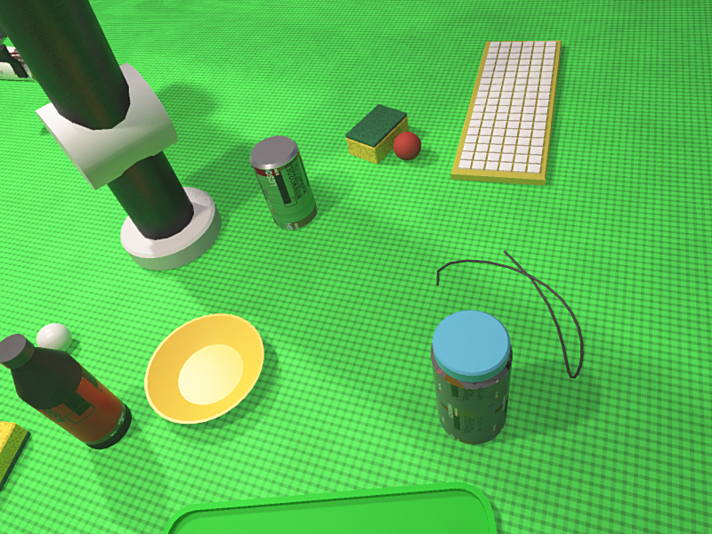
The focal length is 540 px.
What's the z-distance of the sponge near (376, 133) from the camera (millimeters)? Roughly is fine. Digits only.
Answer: 828
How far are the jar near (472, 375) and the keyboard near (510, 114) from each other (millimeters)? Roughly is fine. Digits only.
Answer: 535
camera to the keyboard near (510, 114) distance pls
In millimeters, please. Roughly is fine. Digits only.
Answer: 839
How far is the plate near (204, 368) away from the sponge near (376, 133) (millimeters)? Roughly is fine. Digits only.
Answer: 426
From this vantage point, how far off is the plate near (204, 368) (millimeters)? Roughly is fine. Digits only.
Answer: 653
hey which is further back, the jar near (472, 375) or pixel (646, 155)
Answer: pixel (646, 155)
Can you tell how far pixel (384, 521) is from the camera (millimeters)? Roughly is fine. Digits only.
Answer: 512
